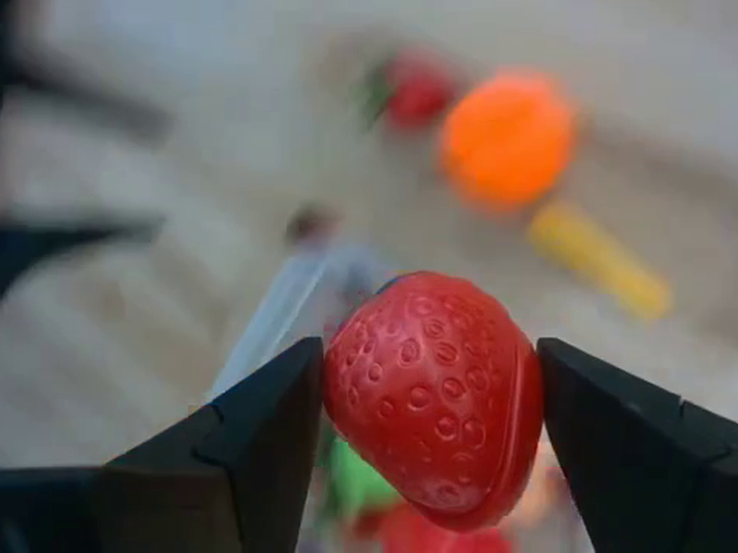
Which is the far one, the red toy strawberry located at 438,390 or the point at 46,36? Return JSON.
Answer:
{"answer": "point at 46,36"}
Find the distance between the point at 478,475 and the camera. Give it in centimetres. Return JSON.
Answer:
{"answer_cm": 8.5}
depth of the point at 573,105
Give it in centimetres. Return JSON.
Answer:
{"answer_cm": 20.9}
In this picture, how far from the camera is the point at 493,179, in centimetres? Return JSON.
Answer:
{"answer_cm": 19.3}
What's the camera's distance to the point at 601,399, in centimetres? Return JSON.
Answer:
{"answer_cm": 7.9}
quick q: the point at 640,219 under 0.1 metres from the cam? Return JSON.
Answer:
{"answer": false}
